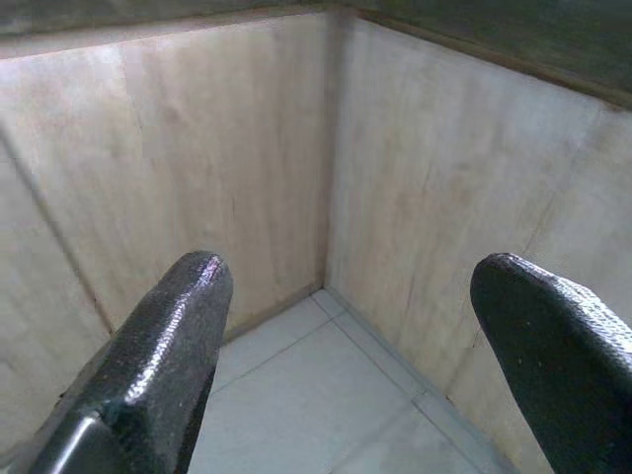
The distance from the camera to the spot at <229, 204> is 73.6 centimetres.
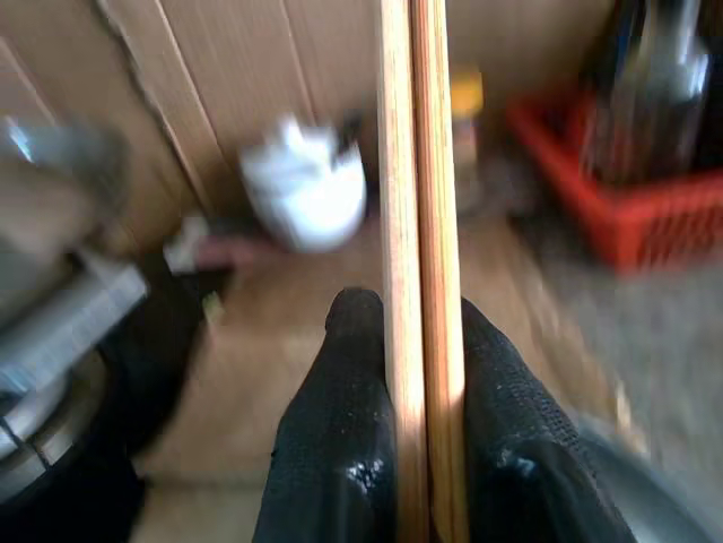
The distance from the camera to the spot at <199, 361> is 35.2 centimetres.
